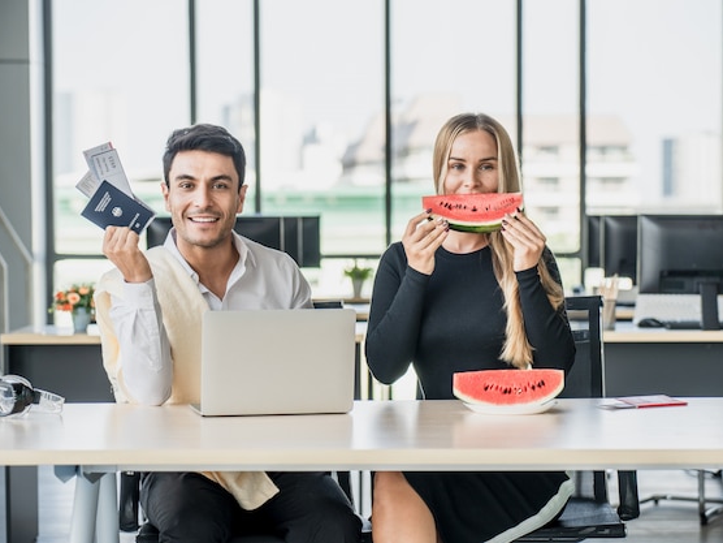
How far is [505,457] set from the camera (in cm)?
206

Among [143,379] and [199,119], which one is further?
[199,119]

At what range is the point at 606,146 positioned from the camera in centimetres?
793

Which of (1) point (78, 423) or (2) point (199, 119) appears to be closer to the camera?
(1) point (78, 423)

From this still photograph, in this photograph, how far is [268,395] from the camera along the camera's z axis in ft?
7.72

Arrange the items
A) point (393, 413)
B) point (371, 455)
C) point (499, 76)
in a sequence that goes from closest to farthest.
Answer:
point (371, 455) < point (393, 413) < point (499, 76)

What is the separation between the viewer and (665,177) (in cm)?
794

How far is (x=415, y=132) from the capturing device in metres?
7.97

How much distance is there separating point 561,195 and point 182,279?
5636 mm

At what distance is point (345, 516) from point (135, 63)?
237 inches

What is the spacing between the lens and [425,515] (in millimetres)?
2362

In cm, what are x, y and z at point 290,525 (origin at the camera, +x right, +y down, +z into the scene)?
(-15, 54, 246)

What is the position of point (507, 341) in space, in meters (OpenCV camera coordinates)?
(0.34, 0.17, 2.71)

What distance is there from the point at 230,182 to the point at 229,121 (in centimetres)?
534

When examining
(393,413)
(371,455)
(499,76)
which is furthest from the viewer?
(499,76)

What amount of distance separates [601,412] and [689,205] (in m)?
5.87

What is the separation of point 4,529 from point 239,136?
159 inches

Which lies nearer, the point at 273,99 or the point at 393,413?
the point at 393,413

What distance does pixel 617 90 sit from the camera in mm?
7897

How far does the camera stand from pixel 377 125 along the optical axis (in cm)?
798

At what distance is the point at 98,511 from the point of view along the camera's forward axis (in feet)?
7.76

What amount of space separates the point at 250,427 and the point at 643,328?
2.71 metres

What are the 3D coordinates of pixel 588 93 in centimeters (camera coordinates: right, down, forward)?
(156, -122, 790)
